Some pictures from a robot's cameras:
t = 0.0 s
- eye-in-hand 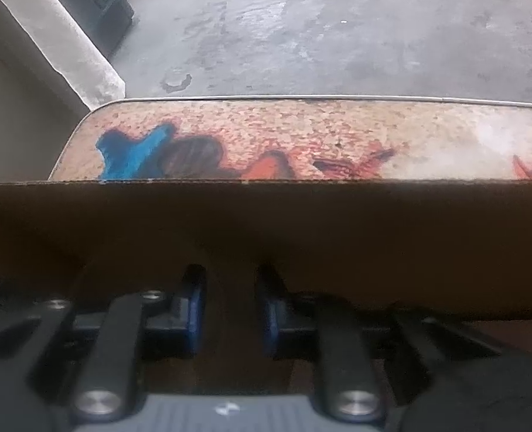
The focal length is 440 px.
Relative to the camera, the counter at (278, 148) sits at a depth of 27.1 centimeters.
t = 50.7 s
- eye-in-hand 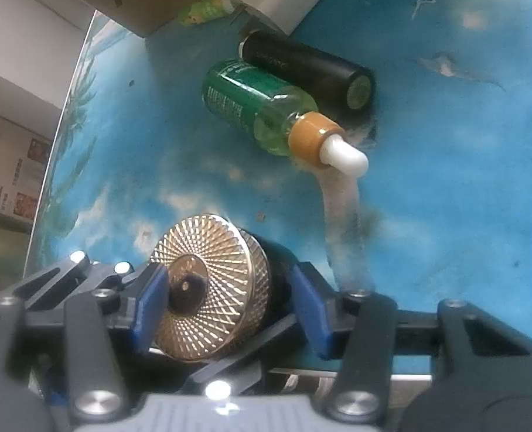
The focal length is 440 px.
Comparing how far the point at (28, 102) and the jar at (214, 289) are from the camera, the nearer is the jar at (214, 289).
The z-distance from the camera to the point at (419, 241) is 16.1 centimeters.
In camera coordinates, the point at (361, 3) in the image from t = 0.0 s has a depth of 100.4 centimeters.
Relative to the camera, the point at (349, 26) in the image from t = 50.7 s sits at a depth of 20.9 centimeters.
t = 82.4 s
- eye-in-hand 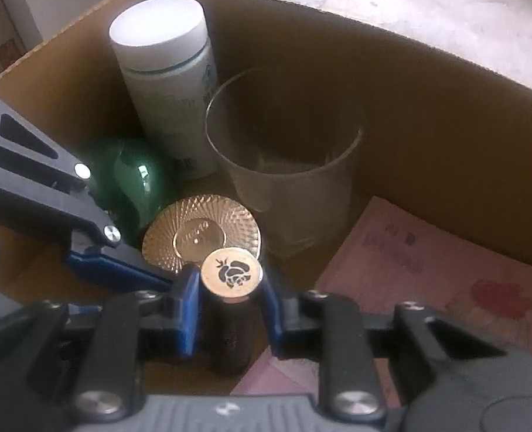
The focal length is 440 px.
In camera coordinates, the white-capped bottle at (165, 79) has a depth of 22.1 centimeters.
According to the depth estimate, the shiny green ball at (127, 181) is 23.7 centimeters from the camera.
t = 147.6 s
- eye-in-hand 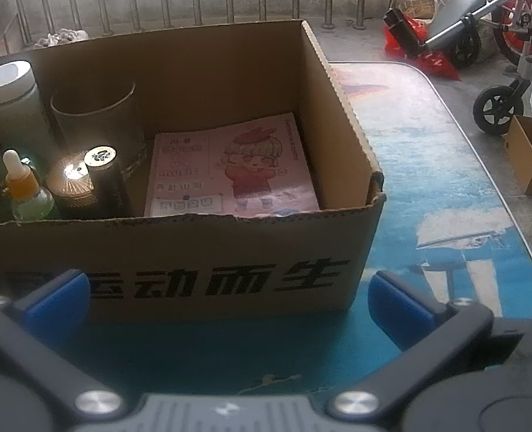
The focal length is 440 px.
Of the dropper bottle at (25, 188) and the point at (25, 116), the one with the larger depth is the point at (25, 116).
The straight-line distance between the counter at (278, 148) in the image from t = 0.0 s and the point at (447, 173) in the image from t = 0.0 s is 10.5 centimeters.
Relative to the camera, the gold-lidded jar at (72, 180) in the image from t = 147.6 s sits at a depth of 29.0 centimeters.
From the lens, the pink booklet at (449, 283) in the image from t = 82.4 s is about 22.5 centimeters away.
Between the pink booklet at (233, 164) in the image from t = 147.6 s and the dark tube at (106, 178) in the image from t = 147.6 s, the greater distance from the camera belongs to the pink booklet.
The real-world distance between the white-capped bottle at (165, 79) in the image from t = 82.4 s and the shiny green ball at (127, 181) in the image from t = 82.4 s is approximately 6.2 centimeters.
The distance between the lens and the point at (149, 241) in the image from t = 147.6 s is 19.8 centimeters.
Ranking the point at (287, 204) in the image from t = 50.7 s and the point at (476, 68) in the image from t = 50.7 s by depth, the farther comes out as the point at (287, 204) in the image from t = 50.7 s.
